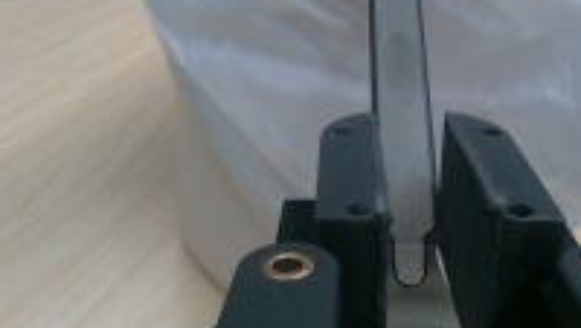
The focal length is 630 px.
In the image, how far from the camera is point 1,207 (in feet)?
1.207

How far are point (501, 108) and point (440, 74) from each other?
20 mm

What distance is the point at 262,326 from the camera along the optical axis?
0.061 meters

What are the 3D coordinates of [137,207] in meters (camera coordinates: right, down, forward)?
(-0.087, 0.025, 0.378)

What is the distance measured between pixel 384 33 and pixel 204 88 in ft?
0.426

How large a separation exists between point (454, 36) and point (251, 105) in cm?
8.1

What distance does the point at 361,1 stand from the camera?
0.632ft

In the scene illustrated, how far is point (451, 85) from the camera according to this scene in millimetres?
179

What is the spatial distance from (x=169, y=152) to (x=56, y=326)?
0.474 ft

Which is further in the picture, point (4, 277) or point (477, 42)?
point (4, 277)

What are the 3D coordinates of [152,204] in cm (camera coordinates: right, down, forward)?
(-8.0, 2.3, 38.2)

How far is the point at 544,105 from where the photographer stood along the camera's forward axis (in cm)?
16.8

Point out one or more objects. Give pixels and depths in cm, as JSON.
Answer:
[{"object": "grey translucent stick", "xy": [396, 68], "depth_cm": 10.9}]

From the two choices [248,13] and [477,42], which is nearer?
[477,42]

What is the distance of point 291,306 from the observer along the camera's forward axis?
6.4 cm

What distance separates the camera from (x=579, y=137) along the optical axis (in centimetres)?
16.9

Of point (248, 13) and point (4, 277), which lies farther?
point (4, 277)

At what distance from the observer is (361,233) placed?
7.4cm
